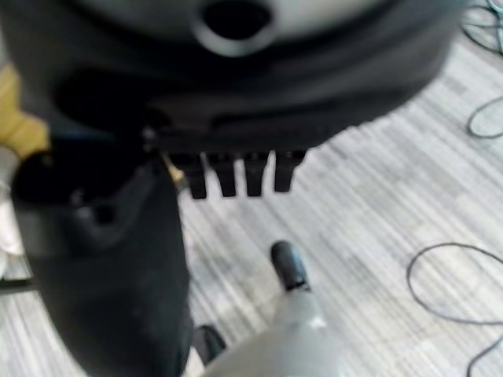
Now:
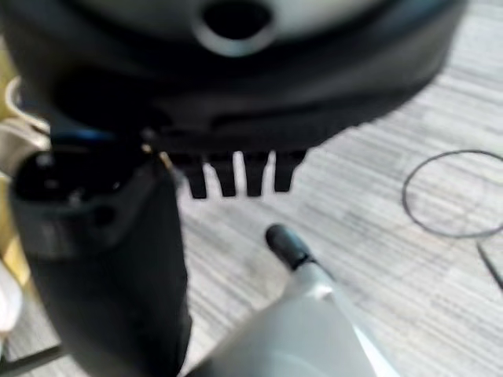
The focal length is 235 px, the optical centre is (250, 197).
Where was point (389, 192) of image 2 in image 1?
[399, 253]
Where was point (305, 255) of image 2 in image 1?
[302, 280]
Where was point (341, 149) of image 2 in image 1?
[370, 196]
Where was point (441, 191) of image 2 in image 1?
[445, 270]
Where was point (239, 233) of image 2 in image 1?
[248, 235]
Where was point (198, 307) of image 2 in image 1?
hidden
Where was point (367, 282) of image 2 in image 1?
[347, 323]
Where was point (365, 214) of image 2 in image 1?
[369, 264]
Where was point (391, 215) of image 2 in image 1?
[392, 274]
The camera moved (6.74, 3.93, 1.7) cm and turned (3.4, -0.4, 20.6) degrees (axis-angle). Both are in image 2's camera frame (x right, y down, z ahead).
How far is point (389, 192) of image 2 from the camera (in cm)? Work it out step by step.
Same point in image 1: (399, 253)
Lens distortion: small
Without the rotation = (399, 253) rotated by (-3.4, 0.4, -20.6) degrees = (415, 210)
Parallax in x = 415 − 389 = 26 px
Pixels from centre = 415 − 250 = 165 px
Depth = (focal length × move right − pixels from centre × move ahead) / parallax = (235 × 6.74 − 165 × 1.7) / 26 = (1583.9 − 280.5) / 26 = 1303.4 / 26 = 50.1 cm
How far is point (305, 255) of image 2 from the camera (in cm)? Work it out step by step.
Same point in image 1: (302, 280)
Lens distortion: small
Without the rotation = (302, 280) rotated by (-3.4, 0.4, -20.6) degrees = (334, 271)
Parallax in x = 334 − 305 = 29 px
Pixels from centre = 334 − 250 = 84 px
Depth = (focal length × move right − pixels from centre × move ahead) / parallax = (235 × 6.74 − 84 × 1.7) / 29 = (1583.9 − 142.8) / 29 = 1441.1 / 29 = 49.7 cm
